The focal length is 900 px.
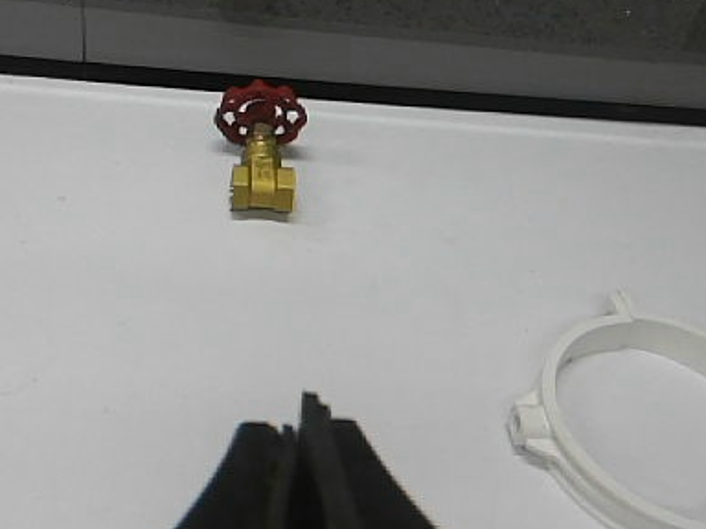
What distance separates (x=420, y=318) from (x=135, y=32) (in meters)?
0.256

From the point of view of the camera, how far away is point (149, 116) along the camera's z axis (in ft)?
1.787

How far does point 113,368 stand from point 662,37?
1.279ft

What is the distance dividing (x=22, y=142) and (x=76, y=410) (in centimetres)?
19.7

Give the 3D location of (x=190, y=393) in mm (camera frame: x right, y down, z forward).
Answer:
(-72, 58, 395)

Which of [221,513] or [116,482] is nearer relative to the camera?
[221,513]

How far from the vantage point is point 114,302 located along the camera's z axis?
1.404ft

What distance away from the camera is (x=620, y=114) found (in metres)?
0.625

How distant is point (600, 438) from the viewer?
0.418 meters

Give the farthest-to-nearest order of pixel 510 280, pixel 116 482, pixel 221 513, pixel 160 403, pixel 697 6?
1. pixel 697 6
2. pixel 510 280
3. pixel 160 403
4. pixel 116 482
5. pixel 221 513

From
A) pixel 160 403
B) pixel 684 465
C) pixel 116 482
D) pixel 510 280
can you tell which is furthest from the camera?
pixel 510 280

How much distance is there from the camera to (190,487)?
14.22 inches

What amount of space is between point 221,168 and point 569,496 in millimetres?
261

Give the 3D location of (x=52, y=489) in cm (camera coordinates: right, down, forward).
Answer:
(-11.8, 8.9, 34.8)

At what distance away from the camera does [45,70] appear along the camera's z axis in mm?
561

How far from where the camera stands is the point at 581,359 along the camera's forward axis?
45.2 cm

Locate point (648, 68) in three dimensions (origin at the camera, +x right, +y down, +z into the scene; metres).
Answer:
(0.189, -0.126, 0.599)

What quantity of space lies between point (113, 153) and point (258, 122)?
8.6 centimetres

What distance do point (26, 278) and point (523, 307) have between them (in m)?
0.250

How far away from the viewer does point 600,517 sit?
382mm

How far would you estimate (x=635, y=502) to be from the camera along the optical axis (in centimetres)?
37.2

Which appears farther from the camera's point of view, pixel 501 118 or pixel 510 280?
pixel 501 118

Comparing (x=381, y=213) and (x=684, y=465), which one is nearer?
(x=684, y=465)
